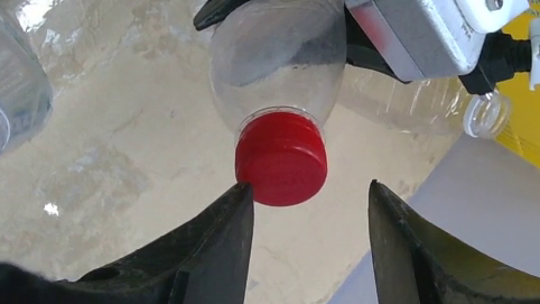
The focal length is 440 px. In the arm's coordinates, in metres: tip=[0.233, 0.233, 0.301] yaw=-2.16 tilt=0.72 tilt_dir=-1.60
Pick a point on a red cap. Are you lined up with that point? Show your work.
Red cap: pixel (280, 155)
Going straight down, the gripper lands at: (305, 189)
Offset right in the picture ~ -0.008 m
Offset up in the picture ~ 0.015 m
Picture right, in the arm's axes = (cos(yaw), sin(yaw)) = (cos(-2.16), sin(-2.16)) = (-0.556, -0.831)
Picture up, in the arm's axes = (-sin(yaw), cos(yaw)) = (0.831, -0.556)
Move = offset right * picture right + offset up * picture up = -0.008 * (-0.556, -0.831) + 0.015 * (0.831, -0.556) = (0.017, -0.002) m
Goal = tip + move = (0.233, 0.233) + (0.017, -0.002) = (0.250, 0.231) m
Distance to move = sqrt(0.017**2 + (-0.002)**2) = 0.017 m
Lined up (within 0.02 m)? 0.017 < 0.02, so yes
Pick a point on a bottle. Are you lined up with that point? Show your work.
Bottle: pixel (278, 51)
Going straight down, the gripper lands at: (305, 189)
Offset right in the picture ~ 0.018 m, ignoring height (the point only appears left of the landing spot because of the viewpoint)
Offset up in the picture ~ 0.034 m
Picture right, in the arm's axes = (cos(yaw), sin(yaw)) = (cos(-2.16), sin(-2.16)) = (-0.556, -0.831)
Picture up, in the arm's axes = (-sin(yaw), cos(yaw)) = (0.831, -0.556)
Move = offset right * picture right + offset up * picture up = 0.018 * (-0.556, -0.831) + 0.034 * (0.831, -0.556) = (0.018, -0.034) m
Goal = tip + move = (0.233, 0.233) + (0.018, -0.034) = (0.251, 0.199) m
Distance to move = sqrt(0.018**2 + (-0.034)**2) = 0.038 m
Lined up (within 0.02 m)? 0.038 >= 0.02, so no
